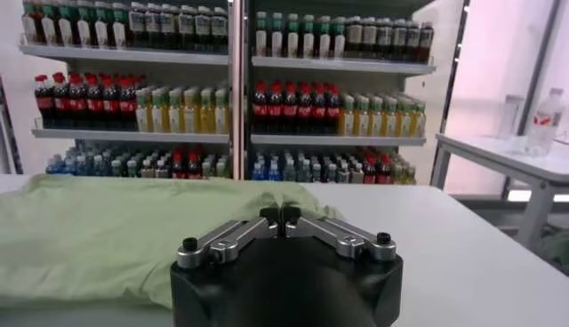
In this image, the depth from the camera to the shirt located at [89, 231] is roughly 0.4m.
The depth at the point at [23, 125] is 2.0m.
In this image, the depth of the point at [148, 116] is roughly 1.4m.
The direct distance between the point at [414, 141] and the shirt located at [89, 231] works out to 1.4m.
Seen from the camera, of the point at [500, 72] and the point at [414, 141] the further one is the point at [500, 72].
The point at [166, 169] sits 1.4m from the camera.
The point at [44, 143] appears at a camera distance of 2.0m.
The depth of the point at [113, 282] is 0.3m.
